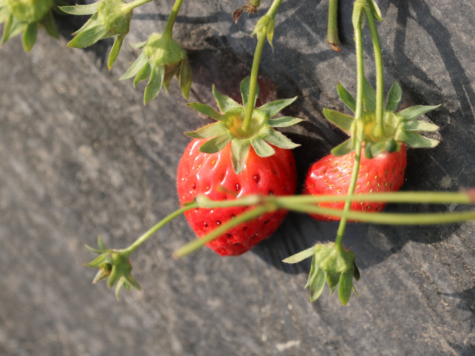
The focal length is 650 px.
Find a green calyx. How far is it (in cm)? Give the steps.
Location: (235, 130)
Edges: (184, 133), (301, 120)
Apparent size = sqrt((301 - 184)**2 + (133 - 120)**2) = 118 px
True size ~ 3.1 cm
Depth = focal length * true size / apparent size = 650 * 3.1 / 118 = 17.1 cm
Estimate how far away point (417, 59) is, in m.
0.169
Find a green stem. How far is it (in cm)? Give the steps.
Location: (377, 71)
Edges: (369, 7), (382, 136)
Apparent size = sqrt((382 - 369)**2 + (136 - 7)**2) = 130 px
True size ~ 3.1 cm
Depth = focal length * true size / apparent size = 650 * 3.1 / 130 = 15.5 cm
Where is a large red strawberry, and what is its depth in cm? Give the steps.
Location: (238, 168)
Edges: (220, 254), (248, 77)
Apparent size = sqrt((248 - 220)**2 + (254 - 77)**2) = 179 px
True size ~ 4.8 cm
Depth = focal length * true size / apparent size = 650 * 4.8 / 179 = 17.4 cm
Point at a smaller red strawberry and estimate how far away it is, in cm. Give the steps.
Location: (366, 183)
Edges: (303, 191), (405, 168)
Apparent size = sqrt((405 - 303)**2 + (191 - 168)**2) = 105 px
True size ~ 2.7 cm
Depth = focal length * true size / apparent size = 650 * 2.7 / 105 = 16.7 cm
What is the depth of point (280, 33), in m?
0.181
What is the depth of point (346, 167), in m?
0.166
